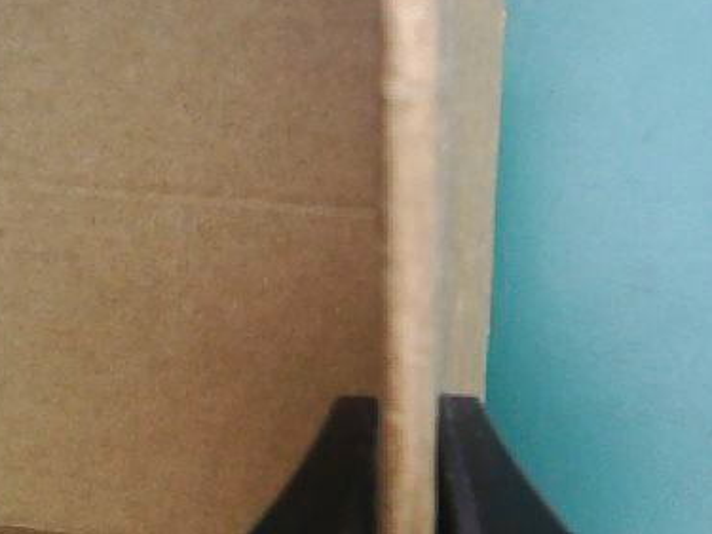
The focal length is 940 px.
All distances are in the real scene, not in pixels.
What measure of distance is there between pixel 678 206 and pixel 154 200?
0.17m

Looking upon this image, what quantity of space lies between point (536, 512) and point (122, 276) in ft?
0.35

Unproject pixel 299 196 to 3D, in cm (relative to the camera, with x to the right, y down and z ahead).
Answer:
(-1.0, -1.3, 16.7)

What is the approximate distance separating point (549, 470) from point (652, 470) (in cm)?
2.9

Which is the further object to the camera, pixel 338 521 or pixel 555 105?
pixel 555 105

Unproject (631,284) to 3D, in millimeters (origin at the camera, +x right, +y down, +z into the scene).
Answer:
(82, 5, 276)

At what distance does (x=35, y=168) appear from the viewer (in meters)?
0.17

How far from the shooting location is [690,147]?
27.5cm

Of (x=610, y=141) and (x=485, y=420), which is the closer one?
(x=485, y=420)

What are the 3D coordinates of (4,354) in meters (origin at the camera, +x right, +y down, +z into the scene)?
(-0.066, 0.016, 0.182)

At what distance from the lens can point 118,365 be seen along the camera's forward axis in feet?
0.59

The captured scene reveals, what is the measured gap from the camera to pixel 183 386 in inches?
7.04

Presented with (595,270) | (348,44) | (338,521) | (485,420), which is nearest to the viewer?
(338,521)

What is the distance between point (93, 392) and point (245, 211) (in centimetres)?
4.6

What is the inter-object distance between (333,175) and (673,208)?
0.481ft

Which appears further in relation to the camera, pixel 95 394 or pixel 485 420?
pixel 95 394

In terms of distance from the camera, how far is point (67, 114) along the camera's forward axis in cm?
16.9

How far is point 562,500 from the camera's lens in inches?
10.83

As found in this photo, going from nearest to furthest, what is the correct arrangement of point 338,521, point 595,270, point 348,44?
point 338,521 < point 348,44 < point 595,270

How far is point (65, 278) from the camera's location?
0.580 ft

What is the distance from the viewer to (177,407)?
7.09 inches

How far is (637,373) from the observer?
0.27 m

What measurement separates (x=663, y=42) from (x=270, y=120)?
0.16 metres
